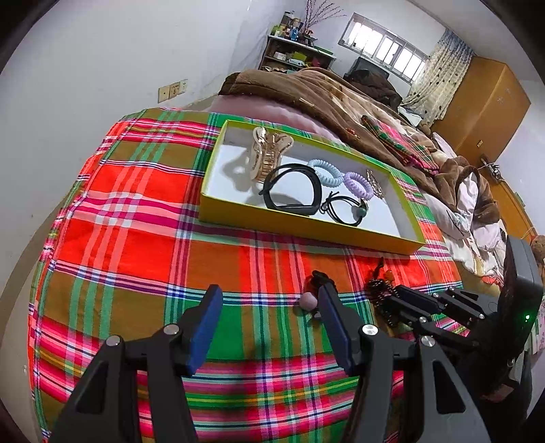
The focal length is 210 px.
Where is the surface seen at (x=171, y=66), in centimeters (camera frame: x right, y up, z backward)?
(-51.9, 88.7, -75.0)

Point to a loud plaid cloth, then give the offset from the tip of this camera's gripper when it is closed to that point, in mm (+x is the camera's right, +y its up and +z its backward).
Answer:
(136, 218), offset (-118, 49, -29)

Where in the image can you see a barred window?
(385, 46)

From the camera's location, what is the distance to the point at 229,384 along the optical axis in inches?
4.57

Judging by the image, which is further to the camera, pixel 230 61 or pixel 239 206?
pixel 230 61

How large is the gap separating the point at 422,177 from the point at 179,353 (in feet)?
2.59

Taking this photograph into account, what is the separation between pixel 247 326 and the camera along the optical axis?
14.4cm

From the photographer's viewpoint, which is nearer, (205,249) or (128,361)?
(128,361)

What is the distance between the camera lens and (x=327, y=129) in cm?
46.2

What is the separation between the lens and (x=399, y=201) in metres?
0.28

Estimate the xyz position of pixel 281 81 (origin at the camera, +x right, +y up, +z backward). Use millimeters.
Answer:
(33, 413, -455)

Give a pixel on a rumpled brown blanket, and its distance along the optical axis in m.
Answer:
[327,92], 0.615 m

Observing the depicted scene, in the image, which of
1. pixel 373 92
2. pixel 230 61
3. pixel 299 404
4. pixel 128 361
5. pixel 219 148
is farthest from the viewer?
pixel 373 92

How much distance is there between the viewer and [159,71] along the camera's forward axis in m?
0.70

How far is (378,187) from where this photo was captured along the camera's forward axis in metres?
0.31

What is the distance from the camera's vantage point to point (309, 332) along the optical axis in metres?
0.15

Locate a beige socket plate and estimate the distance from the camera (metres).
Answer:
[173, 89], 0.887 metres

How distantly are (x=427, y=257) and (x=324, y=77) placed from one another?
1.06 meters

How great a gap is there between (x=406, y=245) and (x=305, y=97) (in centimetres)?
45.2

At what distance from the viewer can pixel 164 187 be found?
7.46 inches

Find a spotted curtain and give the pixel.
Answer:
(439, 78)

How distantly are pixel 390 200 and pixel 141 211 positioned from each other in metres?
0.34

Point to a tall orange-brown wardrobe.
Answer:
[484,102]
